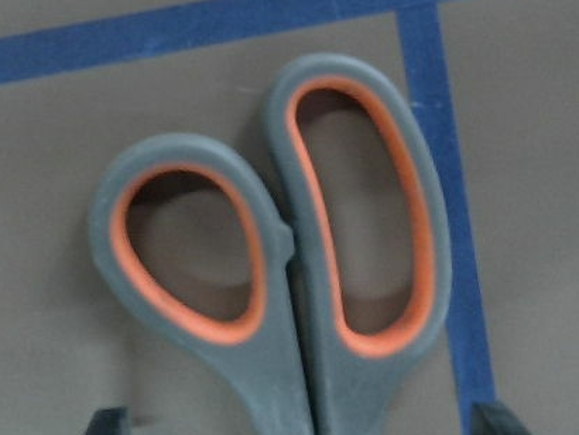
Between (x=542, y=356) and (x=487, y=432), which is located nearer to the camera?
(x=487, y=432)

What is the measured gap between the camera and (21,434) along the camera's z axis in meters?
0.153

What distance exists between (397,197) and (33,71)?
0.089 m

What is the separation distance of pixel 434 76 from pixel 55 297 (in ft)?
0.337

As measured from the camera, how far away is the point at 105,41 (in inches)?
5.66

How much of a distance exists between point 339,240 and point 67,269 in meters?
0.064

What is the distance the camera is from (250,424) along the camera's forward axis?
16.2cm

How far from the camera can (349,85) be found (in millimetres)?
151

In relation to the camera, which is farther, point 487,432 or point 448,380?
point 448,380

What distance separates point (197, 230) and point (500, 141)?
0.249 feet

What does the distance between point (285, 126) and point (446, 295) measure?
5.5 cm

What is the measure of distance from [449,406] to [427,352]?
0.017 metres

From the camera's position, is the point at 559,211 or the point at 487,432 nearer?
the point at 487,432

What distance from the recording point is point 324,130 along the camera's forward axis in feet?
0.506

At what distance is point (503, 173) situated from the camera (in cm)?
16.2

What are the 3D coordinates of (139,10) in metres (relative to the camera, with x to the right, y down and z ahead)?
(-0.034, -0.046, 0.144)

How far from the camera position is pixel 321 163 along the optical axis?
15.5cm

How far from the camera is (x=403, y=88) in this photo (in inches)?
6.14

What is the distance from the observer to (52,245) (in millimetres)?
148

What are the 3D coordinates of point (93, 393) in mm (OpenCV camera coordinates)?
(-46, 42, 154)

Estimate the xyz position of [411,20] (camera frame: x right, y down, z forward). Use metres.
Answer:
(0.028, -0.046, 0.154)
